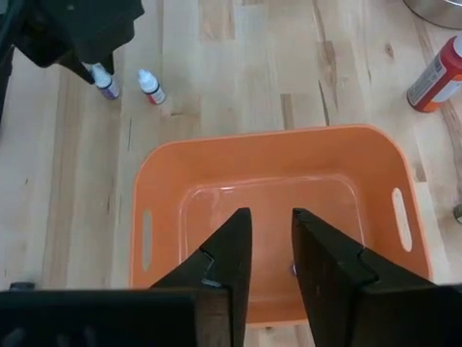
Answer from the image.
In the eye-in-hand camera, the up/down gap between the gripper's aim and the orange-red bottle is 5.3cm up.
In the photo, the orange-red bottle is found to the right of the gripper.
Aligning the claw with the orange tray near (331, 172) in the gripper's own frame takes 6.9cm right and 5.0cm down.
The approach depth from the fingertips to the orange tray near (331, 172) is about 18.6cm.
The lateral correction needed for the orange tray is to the right.
